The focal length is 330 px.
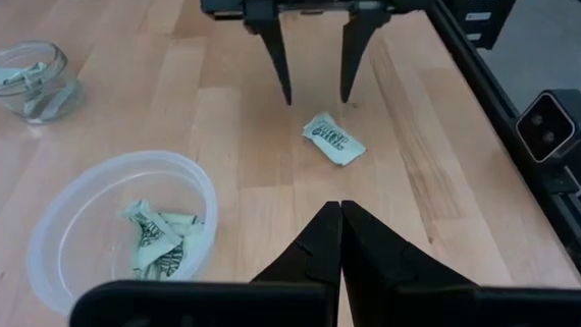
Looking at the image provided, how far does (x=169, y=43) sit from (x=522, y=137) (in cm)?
38.9

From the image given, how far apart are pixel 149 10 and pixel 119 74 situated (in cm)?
14.3

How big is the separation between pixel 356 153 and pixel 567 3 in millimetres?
2476

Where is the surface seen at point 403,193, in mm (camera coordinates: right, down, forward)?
(89, 23, 258)

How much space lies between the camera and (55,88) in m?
0.320

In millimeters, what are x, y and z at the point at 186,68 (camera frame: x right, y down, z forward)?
(-117, -106, 372)

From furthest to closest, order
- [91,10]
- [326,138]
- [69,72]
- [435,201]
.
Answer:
[91,10] → [69,72] → [326,138] → [435,201]

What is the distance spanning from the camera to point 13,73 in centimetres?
31.6

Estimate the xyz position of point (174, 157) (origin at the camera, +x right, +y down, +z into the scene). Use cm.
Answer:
(-7.7, -0.4, 22.3)

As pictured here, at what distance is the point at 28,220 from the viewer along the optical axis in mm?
260

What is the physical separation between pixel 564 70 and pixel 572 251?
178.7cm

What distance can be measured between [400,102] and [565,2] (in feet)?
7.890

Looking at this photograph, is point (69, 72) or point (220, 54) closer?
point (69, 72)

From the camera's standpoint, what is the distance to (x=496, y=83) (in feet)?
1.068

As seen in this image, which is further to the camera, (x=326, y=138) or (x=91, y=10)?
(x=91, y=10)

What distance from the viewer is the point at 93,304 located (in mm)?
37

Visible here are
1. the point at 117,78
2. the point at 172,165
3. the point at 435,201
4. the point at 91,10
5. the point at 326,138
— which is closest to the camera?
the point at 172,165

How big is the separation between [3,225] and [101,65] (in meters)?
0.204

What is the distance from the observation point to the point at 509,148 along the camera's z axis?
28.0cm

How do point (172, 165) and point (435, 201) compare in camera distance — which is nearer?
point (172, 165)

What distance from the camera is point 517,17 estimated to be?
1.832m

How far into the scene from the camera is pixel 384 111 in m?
0.315

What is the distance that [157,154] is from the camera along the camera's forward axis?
22.7 cm
